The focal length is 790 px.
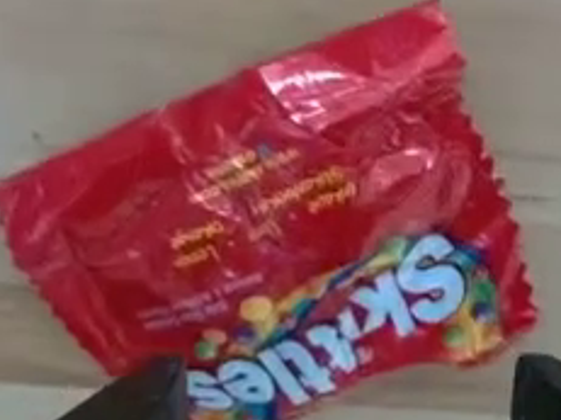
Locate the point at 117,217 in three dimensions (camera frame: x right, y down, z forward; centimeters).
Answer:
(-2.8, 0.1, 13.5)

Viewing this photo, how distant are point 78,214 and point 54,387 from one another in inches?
1.56

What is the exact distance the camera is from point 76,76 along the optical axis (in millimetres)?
130

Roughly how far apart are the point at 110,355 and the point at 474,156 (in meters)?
0.07

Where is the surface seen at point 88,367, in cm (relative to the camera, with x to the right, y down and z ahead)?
(-3.7, 3.1, 15.2)

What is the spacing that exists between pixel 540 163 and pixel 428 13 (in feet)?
0.11

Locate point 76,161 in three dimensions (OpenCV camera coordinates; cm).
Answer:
(-3.4, -0.8, 13.4)

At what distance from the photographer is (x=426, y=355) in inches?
5.32

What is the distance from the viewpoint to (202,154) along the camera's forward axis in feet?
0.43

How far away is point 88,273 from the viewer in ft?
0.46

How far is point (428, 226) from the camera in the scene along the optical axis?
5.12 inches

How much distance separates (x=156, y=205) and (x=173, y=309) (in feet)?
0.06

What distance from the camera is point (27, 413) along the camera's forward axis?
0.16 meters

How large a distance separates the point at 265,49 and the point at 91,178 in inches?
1.43

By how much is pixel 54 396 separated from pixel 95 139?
0.06 m

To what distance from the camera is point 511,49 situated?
13.1 cm

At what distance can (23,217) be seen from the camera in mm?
136

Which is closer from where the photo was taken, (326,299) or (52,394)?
(326,299)

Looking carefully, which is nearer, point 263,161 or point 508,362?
point 263,161

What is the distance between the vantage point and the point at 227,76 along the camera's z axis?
0.429 feet

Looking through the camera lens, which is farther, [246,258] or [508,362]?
[508,362]
